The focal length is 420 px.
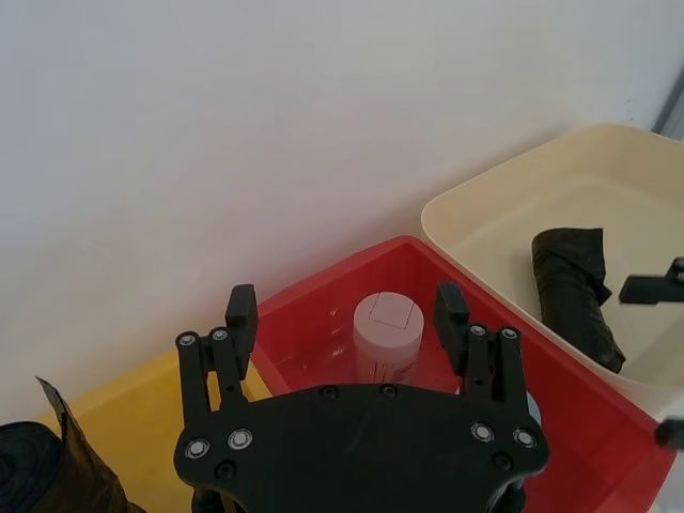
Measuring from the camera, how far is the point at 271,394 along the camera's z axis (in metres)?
0.275

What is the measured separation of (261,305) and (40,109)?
187 mm

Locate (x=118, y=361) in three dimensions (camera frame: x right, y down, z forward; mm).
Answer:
(-180, 80, 335)

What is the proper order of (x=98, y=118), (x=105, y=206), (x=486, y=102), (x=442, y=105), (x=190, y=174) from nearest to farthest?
1. (x=98, y=118)
2. (x=105, y=206)
3. (x=190, y=174)
4. (x=442, y=105)
5. (x=486, y=102)

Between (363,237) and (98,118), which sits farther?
(363,237)

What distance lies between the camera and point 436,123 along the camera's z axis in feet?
1.320

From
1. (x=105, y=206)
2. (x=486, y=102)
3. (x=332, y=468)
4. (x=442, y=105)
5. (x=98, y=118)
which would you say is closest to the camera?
(x=332, y=468)

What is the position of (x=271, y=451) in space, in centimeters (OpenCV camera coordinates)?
(-1.6, 4.4, 9.7)

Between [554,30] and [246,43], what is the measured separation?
339 millimetres

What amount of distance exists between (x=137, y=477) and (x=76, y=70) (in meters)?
0.268

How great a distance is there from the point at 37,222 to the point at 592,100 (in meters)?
0.625

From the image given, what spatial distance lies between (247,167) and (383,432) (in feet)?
0.816

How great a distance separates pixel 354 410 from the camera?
0.107 metres

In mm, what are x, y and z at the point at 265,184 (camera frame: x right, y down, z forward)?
(-60, -60, 327)

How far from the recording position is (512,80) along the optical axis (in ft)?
1.423

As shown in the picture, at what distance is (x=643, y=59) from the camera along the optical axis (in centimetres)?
57.3

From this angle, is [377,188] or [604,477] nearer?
[604,477]

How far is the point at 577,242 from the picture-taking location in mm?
422

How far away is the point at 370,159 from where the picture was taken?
0.378 meters

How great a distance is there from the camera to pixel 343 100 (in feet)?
1.074

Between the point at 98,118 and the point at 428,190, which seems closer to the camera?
the point at 98,118

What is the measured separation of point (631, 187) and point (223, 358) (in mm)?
587

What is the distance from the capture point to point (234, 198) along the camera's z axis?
31.8 centimetres
